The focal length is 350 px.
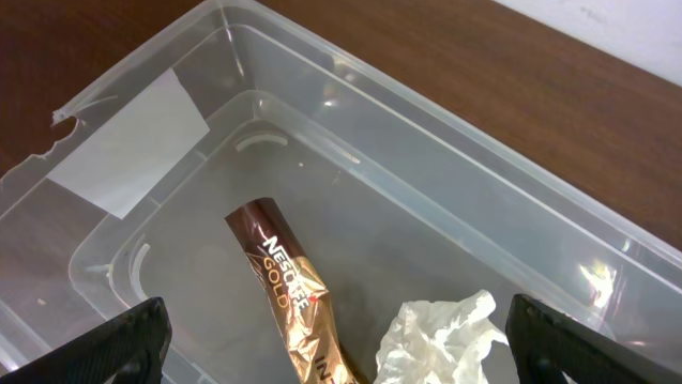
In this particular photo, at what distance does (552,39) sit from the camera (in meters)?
0.342

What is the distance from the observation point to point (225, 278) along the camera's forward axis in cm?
23.7

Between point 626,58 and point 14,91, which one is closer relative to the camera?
point 14,91

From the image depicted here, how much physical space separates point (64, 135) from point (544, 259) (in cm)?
27.4

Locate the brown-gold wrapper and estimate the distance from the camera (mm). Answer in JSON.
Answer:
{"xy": [292, 288], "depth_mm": 207}

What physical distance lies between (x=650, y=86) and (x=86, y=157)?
18.01 inches

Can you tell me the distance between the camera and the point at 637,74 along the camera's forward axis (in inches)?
12.98

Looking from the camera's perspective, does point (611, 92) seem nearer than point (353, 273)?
No

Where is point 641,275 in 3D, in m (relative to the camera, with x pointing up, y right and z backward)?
(-0.041, 0.147, -0.167)

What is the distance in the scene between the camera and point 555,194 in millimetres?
165

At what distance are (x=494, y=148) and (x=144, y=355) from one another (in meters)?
0.163

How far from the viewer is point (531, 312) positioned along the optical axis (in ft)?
0.276

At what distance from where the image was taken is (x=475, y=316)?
184 millimetres

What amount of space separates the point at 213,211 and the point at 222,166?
0.036 m

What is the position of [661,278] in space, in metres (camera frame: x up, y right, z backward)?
(-0.041, 0.150, -0.161)

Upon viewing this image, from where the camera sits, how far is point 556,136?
11.79 inches

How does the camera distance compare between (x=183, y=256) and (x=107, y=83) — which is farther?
(x=183, y=256)

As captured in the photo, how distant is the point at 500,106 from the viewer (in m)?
0.308
